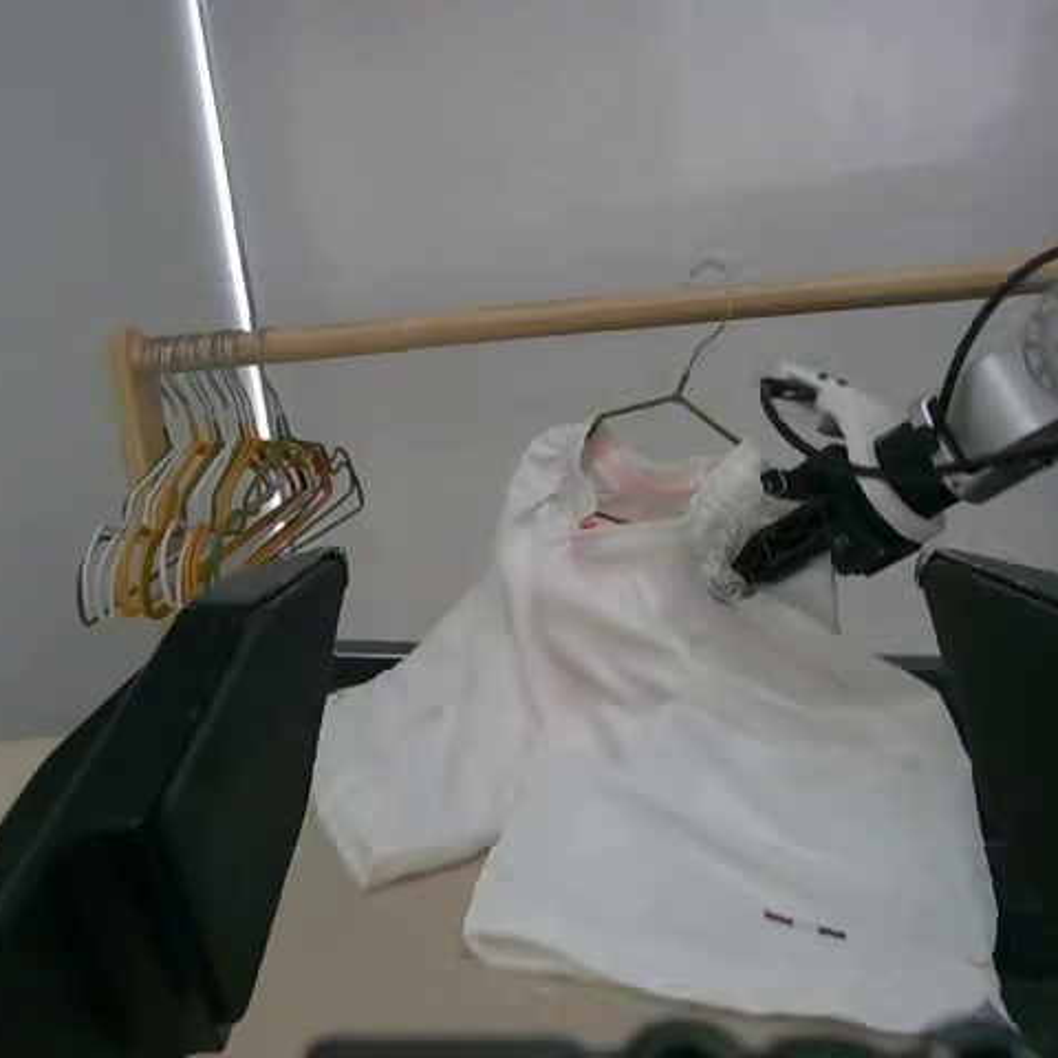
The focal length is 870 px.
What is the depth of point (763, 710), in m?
0.517
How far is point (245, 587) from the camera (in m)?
0.084
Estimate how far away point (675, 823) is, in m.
0.477
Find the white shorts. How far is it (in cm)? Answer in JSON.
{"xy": [660, 730], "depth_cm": 52.3}
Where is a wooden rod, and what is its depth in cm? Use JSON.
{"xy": [508, 329], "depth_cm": 69.6}
